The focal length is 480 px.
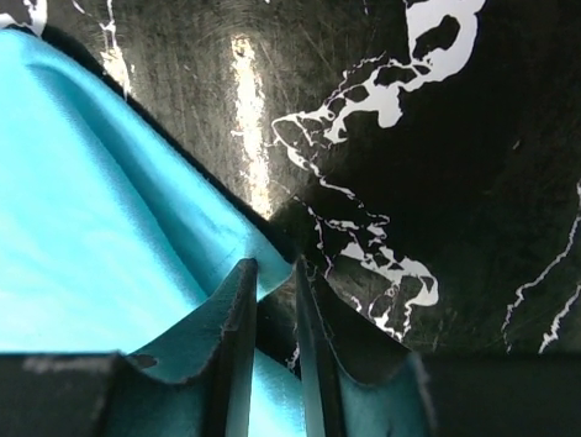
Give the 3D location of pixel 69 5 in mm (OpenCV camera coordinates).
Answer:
(-63, -61, 134)

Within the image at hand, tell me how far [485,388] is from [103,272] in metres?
0.17

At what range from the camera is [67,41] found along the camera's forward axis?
140 mm

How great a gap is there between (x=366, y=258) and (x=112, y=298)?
0.11 meters

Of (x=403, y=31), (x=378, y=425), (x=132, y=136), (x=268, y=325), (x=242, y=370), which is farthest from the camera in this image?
(x=268, y=325)

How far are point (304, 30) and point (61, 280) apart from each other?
0.14 m

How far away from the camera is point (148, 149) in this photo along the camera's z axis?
146 millimetres

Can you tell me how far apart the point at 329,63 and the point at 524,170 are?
0.177 ft

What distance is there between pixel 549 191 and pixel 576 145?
13mm

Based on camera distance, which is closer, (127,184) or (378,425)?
(378,425)

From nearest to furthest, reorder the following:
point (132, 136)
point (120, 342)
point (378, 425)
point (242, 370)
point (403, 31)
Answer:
1. point (378, 425)
2. point (242, 370)
3. point (403, 31)
4. point (132, 136)
5. point (120, 342)

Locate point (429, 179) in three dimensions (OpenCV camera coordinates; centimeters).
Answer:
(3.6, -1.0, 12.6)

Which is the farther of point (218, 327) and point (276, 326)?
point (276, 326)

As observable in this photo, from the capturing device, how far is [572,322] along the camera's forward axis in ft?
0.44

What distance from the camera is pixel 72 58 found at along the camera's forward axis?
14.2 centimetres

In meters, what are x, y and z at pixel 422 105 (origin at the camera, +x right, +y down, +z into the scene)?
(0.032, -0.027, 0.117)

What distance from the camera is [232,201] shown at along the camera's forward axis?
15.0cm

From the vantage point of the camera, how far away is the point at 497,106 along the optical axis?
0.11 metres

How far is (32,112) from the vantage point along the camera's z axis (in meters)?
0.15

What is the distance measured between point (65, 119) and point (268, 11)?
0.243 ft

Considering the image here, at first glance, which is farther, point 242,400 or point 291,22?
point 291,22

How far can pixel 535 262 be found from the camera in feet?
0.42

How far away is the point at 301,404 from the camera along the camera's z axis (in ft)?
0.58
